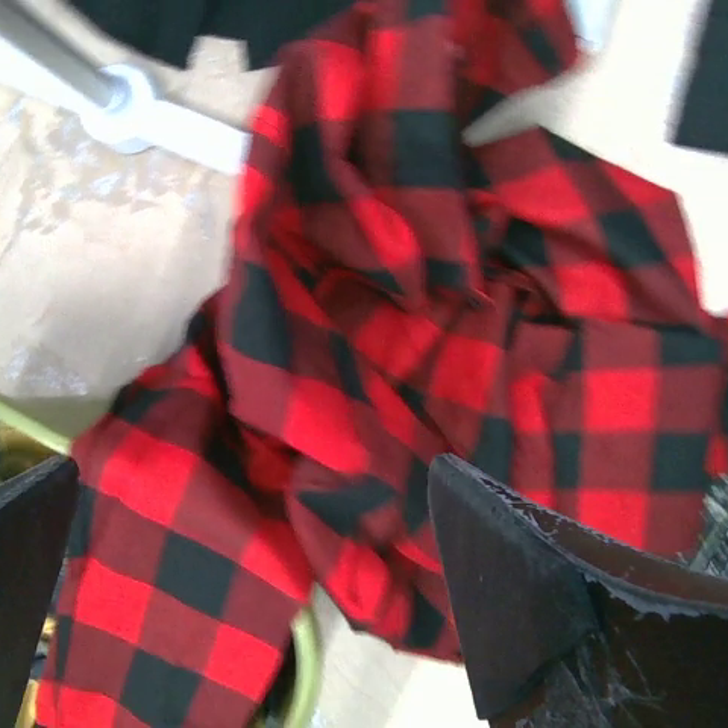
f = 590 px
the cloth seen at (721,120) left-right relation to gripper:
Right
the red-and-black check flannel shirt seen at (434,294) horizontal side vs hand:
Right
forward reach from fingertips to the red-and-black check flannel shirt:
17.7 cm
